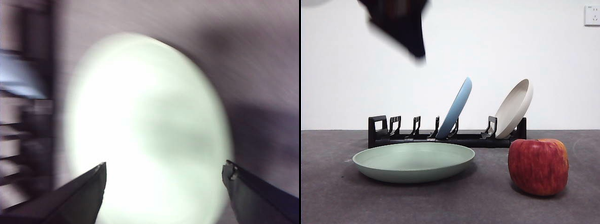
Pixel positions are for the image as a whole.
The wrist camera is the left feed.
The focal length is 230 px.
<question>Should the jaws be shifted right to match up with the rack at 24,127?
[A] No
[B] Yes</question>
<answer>A</answer>
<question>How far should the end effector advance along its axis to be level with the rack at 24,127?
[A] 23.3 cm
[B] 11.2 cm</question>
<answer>A</answer>
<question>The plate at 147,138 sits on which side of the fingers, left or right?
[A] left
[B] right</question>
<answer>A</answer>
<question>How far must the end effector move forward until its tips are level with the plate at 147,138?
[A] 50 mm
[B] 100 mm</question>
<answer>B</answer>
